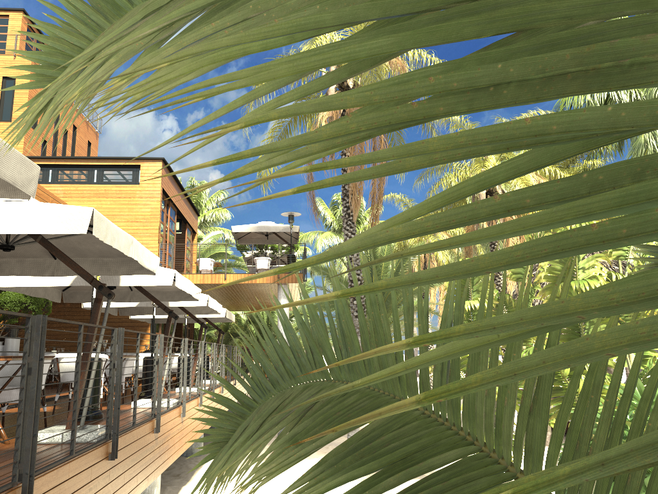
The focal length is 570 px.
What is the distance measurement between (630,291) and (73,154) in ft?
120

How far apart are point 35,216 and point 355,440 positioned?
4161 mm

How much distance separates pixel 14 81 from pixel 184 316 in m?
20.3

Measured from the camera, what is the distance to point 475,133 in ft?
0.79

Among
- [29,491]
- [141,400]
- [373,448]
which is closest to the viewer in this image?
[373,448]

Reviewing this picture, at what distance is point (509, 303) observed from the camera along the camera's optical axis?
31.3 ft

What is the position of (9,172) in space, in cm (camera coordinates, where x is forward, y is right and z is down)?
(309, -173, -34)

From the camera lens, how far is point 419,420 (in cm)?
94

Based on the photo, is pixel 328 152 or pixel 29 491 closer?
pixel 328 152

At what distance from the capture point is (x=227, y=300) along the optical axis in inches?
933

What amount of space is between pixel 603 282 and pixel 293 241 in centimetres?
1705

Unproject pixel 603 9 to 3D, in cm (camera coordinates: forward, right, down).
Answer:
(36, 17, -14)

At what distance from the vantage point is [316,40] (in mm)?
14254

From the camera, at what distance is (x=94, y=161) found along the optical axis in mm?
18556

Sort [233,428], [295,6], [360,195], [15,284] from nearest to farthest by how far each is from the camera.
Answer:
[295,6] < [233,428] < [15,284] < [360,195]

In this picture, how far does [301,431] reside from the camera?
3.62 feet

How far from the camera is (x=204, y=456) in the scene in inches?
571

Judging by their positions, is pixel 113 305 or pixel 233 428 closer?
pixel 233 428

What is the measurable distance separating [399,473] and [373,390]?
10.6 inches

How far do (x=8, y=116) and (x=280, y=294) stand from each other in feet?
57.8

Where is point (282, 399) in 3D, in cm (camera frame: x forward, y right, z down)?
(138, -11, 40)

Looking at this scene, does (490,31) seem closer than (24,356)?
Yes

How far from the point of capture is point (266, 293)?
70.8 feet
